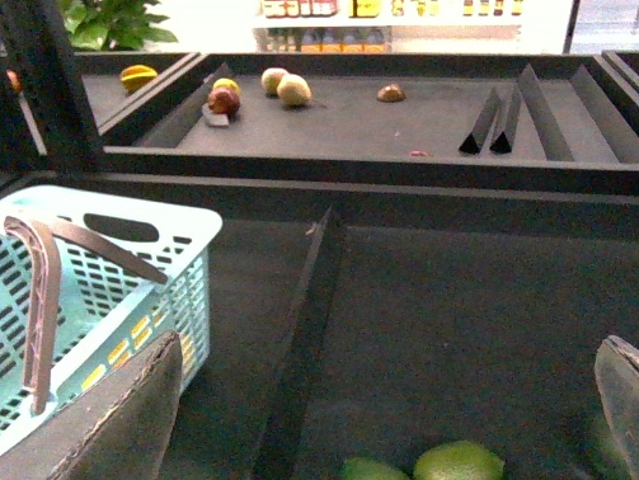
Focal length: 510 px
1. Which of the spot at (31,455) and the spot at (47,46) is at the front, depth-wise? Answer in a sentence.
Between the spot at (31,455) and the spot at (47,46), the one closer to the camera is the spot at (31,455).
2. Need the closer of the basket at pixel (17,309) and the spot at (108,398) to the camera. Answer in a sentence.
In the depth comparison of the basket at pixel (17,309) and the spot at (108,398), the closer one is the spot at (108,398).
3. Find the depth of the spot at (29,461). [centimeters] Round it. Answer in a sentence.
From where the picture was taken, the spot at (29,461) is about 7 cm away.
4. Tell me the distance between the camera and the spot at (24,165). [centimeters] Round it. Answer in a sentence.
The estimated depth of the spot at (24,165) from the camera is 97 cm.
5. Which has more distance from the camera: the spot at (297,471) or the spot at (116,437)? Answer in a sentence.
Of the pair the spot at (116,437) and the spot at (297,471), the one farther out is the spot at (297,471).
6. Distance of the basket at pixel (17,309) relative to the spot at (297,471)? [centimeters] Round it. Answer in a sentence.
The distance separating the spot at (297,471) and the basket at pixel (17,309) is roughly 39 cm.
